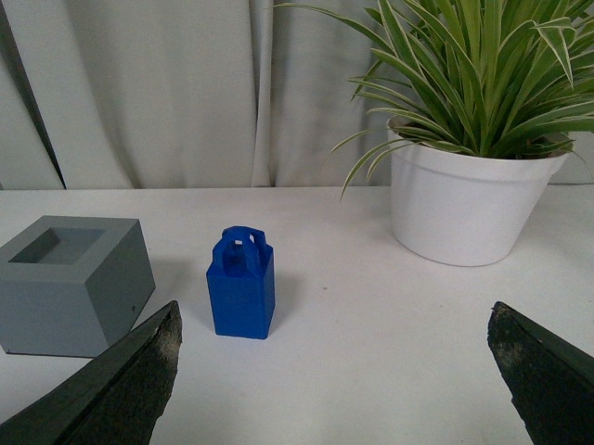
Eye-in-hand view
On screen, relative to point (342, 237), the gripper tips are lower.
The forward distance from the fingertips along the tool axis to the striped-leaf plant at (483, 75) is 11 inches.
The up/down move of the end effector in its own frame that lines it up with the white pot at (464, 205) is 4 inches down.
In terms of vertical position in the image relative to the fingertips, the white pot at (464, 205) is further up.
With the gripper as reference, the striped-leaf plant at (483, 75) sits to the right.
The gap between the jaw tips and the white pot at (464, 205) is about 12 inches.
